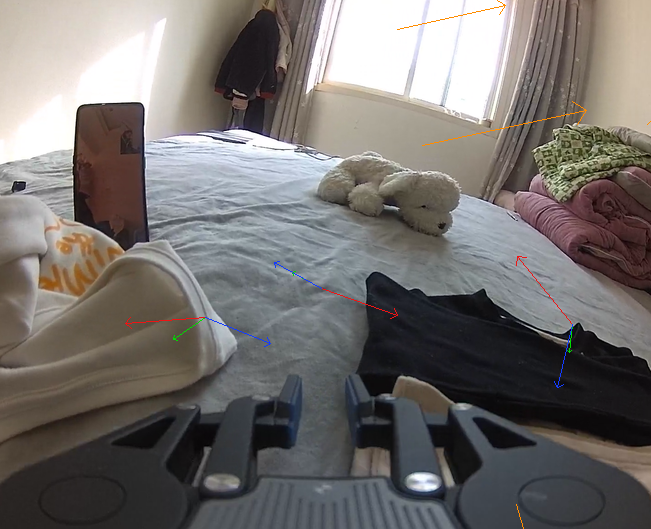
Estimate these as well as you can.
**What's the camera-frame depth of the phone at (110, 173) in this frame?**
27.5 cm.

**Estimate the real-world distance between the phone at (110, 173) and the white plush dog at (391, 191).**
45.2 cm.

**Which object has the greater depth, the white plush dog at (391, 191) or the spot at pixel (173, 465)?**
The white plush dog at (391, 191).

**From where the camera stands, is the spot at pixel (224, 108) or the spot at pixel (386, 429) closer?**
The spot at pixel (386, 429).

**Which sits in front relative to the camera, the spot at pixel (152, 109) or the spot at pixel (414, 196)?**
The spot at pixel (414, 196).

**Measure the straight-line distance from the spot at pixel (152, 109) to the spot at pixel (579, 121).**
292.8 cm.

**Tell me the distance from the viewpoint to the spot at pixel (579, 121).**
189.9 cm.

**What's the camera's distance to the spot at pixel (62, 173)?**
52.9 cm.

